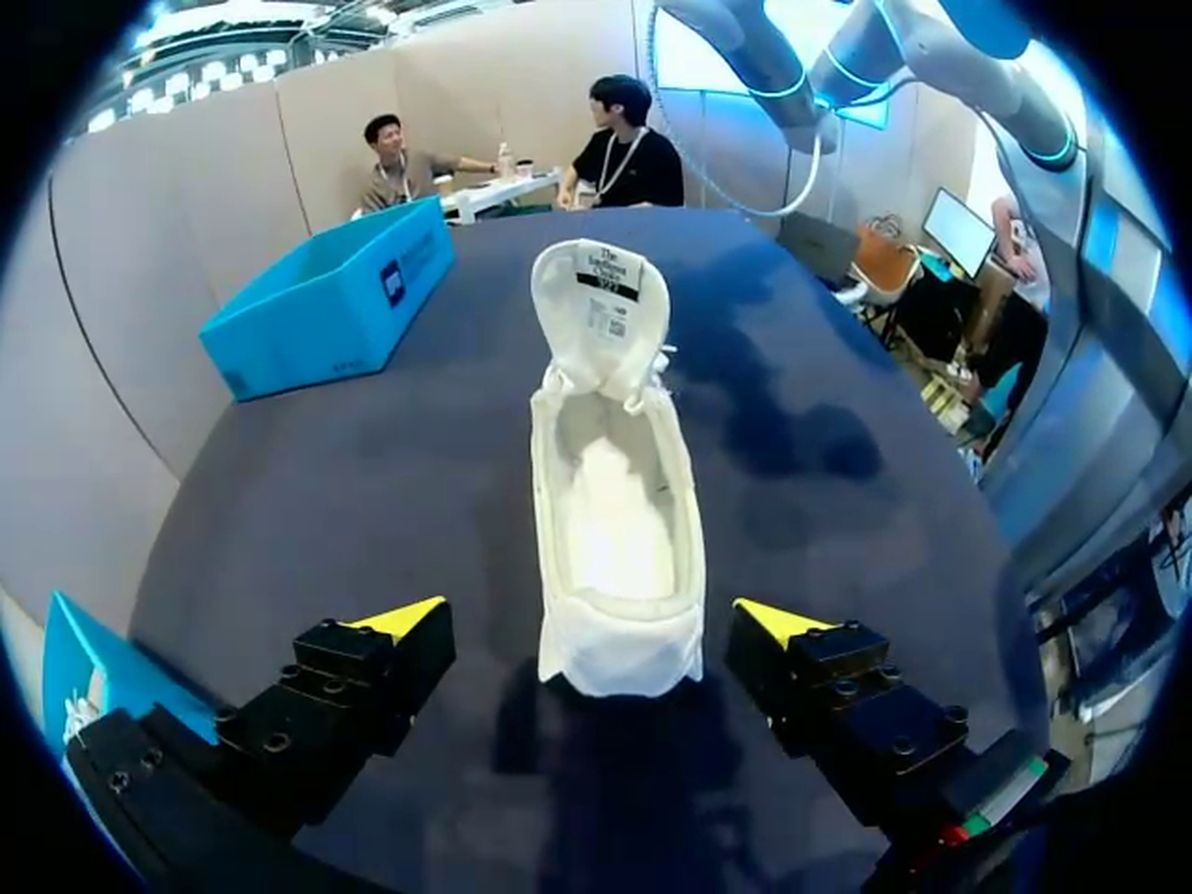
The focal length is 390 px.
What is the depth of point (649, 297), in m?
0.18
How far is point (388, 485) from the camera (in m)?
0.30
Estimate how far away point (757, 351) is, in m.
0.40
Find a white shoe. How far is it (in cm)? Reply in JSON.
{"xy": [615, 485], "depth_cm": 26.6}
